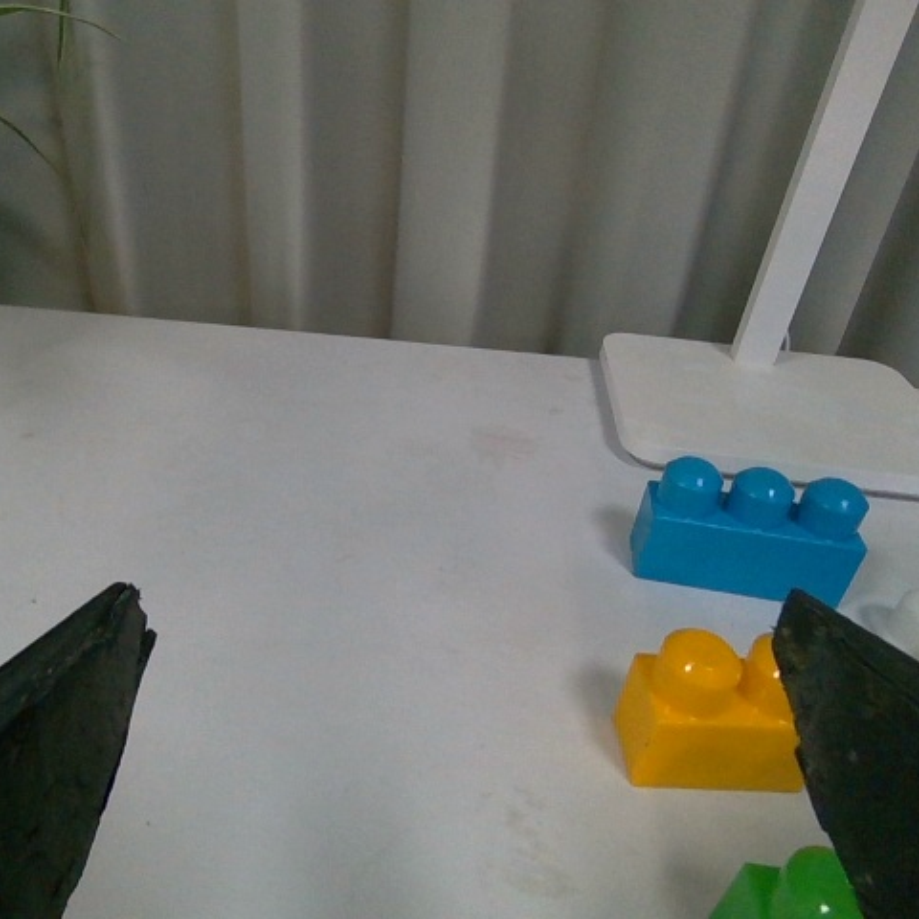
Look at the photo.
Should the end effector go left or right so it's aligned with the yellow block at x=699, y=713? Pretty sure it's right.
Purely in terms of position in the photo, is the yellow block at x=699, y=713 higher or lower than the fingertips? The yellow block at x=699, y=713 is lower in the photo.
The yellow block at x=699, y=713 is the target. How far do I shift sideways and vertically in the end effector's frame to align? Move 4.0 inches right and 5.5 inches down.
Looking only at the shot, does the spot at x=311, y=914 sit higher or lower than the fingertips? In the shot, the spot at x=311, y=914 appears lower than the fingertips.
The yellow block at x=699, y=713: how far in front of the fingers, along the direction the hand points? About 4.2 inches along the axis.
